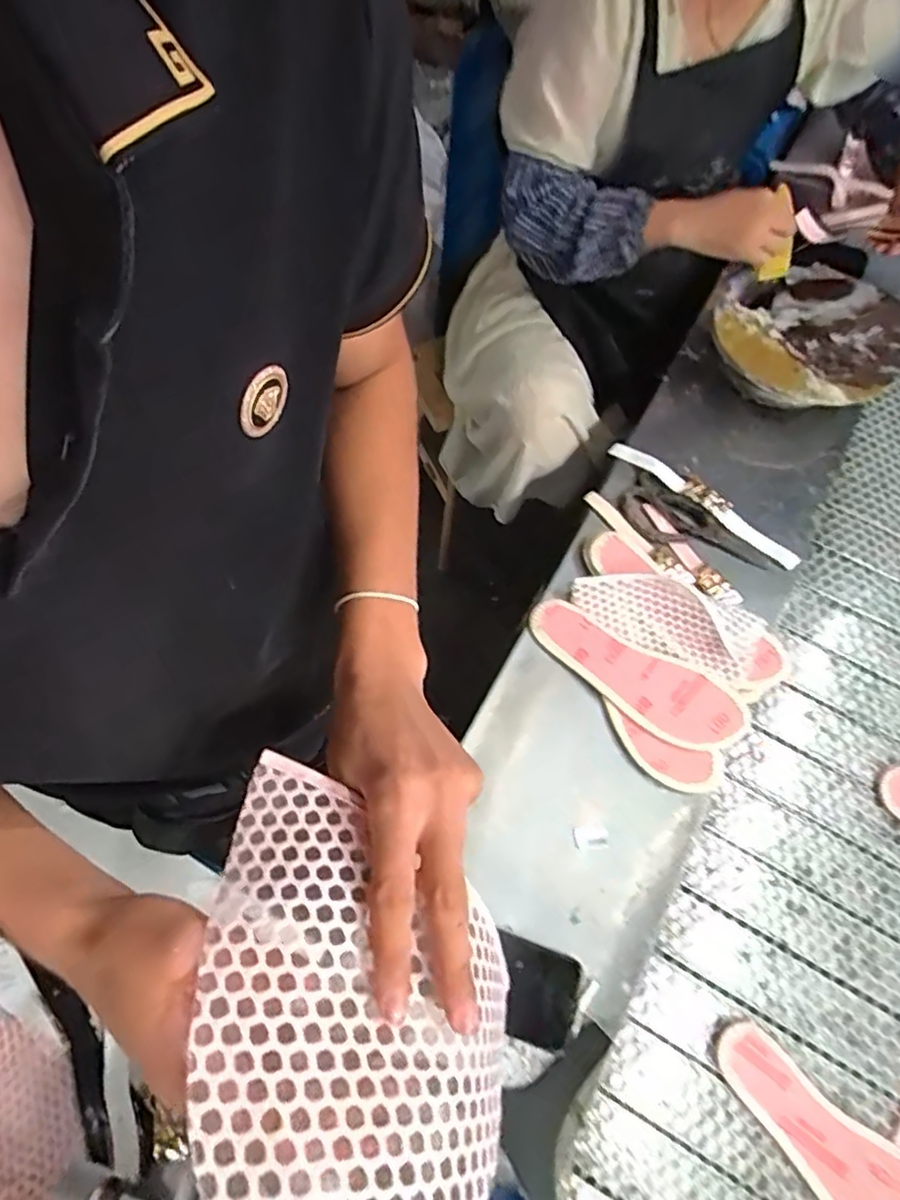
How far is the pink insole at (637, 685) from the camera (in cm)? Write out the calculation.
Opposite edges: (528, 625), (741, 736)
Real size ~ 26.4 cm
Apparent size = sqrt((741 - 528)**2 + (736 - 625)**2) = 240 px
Focal length ~ 620 px
Distance = focal length * real size / apparent size = 620 * 26.4 / 240 = 68.2 cm
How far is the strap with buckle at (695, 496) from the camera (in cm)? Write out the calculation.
Opposite edges: (617, 443), (799, 563)
Real size ~ 27.1 cm
Apparent size = sqrt((799 - 617)**2 + (563 - 443)**2) = 218 px
Distance = focal length * real size / apparent size = 620 * 27.1 / 218 = 77.1 cm
